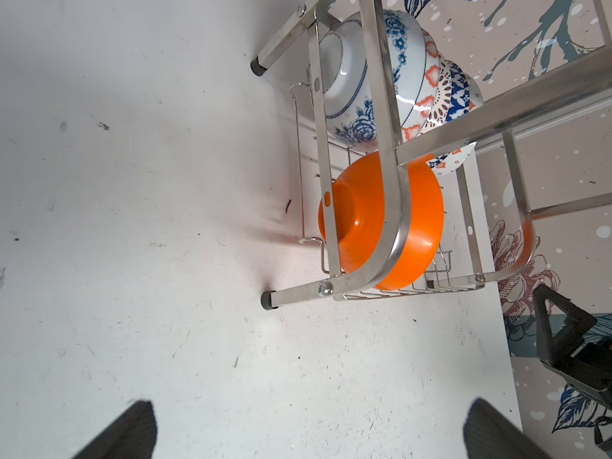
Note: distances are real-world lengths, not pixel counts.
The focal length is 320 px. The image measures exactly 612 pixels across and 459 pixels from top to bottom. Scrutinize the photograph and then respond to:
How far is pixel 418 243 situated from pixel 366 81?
0.12m

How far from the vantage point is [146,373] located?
0.709 ft

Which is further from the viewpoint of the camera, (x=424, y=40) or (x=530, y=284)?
(x=530, y=284)

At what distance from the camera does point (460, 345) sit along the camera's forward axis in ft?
1.76

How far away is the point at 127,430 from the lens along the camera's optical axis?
81mm

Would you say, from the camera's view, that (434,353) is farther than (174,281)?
Yes

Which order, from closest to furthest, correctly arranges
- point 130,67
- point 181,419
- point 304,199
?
point 181,419 → point 130,67 → point 304,199

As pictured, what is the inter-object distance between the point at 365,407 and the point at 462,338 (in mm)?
284

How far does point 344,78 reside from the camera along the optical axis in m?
0.26

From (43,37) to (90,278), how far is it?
0.503 feet

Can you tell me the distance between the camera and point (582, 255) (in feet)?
2.21

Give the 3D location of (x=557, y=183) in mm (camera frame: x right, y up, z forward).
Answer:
(574, 97, 725)

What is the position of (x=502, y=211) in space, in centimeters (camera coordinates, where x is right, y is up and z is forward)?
(49.7, 4.3, 80.5)

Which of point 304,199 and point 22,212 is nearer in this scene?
point 22,212

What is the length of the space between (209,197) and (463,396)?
0.49 m

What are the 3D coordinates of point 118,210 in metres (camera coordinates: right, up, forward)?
(-0.130, 0.013, 0.224)

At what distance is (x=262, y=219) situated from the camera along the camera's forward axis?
0.31m

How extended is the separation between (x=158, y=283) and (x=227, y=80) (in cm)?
19.2

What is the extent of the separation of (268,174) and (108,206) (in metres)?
0.15

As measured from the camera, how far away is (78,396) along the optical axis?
0.622 ft

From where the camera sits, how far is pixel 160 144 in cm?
25.4

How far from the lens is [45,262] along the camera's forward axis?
0.19 m

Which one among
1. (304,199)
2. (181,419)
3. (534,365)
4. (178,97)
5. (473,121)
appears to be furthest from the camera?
(534,365)
